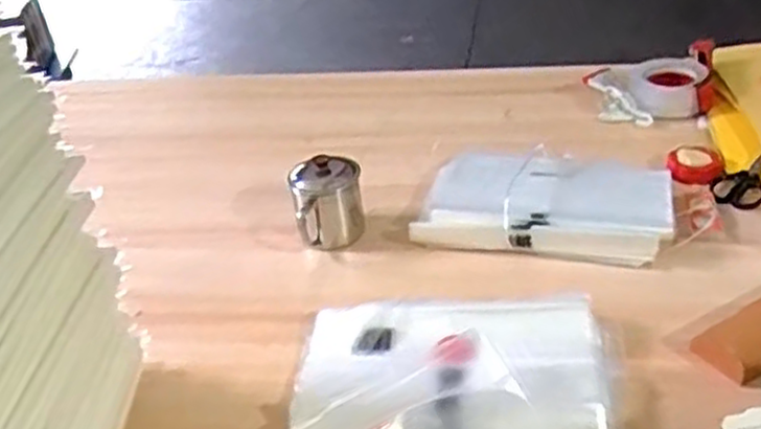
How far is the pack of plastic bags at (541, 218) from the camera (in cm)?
99.3
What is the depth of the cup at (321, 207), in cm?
99.9
